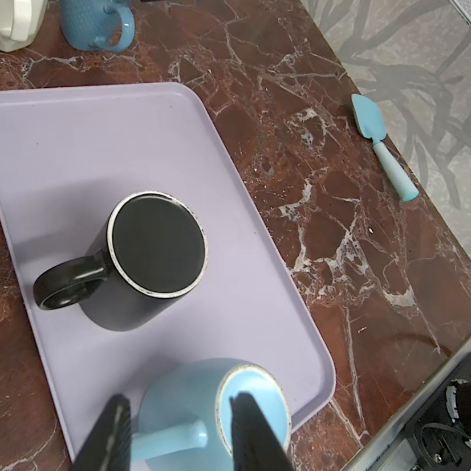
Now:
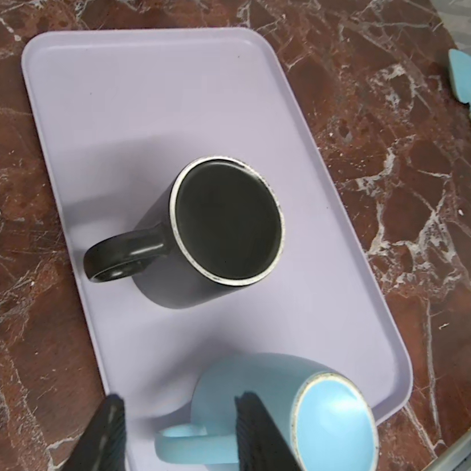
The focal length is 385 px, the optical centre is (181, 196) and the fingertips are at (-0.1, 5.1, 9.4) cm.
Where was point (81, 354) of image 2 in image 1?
[33, 380]
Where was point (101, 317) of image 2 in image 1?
[51, 344]
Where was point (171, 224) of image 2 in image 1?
[109, 249]
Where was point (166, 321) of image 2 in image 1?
[112, 343]
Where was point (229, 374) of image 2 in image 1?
[172, 384]
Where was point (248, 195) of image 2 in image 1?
[175, 222]
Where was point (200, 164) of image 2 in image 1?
[133, 198]
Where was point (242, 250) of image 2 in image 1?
[171, 267]
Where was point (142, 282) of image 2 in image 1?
[88, 308]
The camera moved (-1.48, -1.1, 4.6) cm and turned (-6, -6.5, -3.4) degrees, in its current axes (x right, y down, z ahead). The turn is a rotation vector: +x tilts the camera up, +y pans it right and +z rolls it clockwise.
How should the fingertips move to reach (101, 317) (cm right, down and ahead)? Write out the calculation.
Match in image 1: (51, 344)
Lens distortion: small, but non-square pixels can throw off triangulation
Depth ≈ 28.1 cm
Right of the camera ≈ -5.9 cm
Down from the camera ≈ 8.3 cm
Offset = (right, down, depth) − fingertips = (-5.9, 8.3, 28.1) − (-0.1, 5.1, 9.4) = (-5.8, 3.2, 18.7) cm
If I closed now, would that point be between the fingertips? no
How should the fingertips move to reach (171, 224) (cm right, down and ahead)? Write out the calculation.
Match in image 1: (109, 249)
Lens distortion: small
Without the rotation = (109, 249) rotated by (6, 6.5, 3.4) degrees = (152, 205)
Shift in x = 152 − 171 = -19 px
Pixels from centre = 152 − 181 = -29 px
Depth = (focal length × move right − pixels from centre × move ahead) ÷ shift = (385 × (-1.48) − (-29) × 4.6) ÷ (-19) = (-569.8 − (-133.4)) ÷ (-19) = -436.4 ÷ (-19) = 23.0 cm
Right of the camera ≈ -0.6 cm
Down from the camera ≈ 1.5 cm
Offset = (right, down, depth) − fingertips = (-0.6, 1.5, 23.0) − (-0.1, 5.1, 9.4) = (-0.5, -3.6, 13.6) cm
If I closed now, would that point be between the fingertips? no
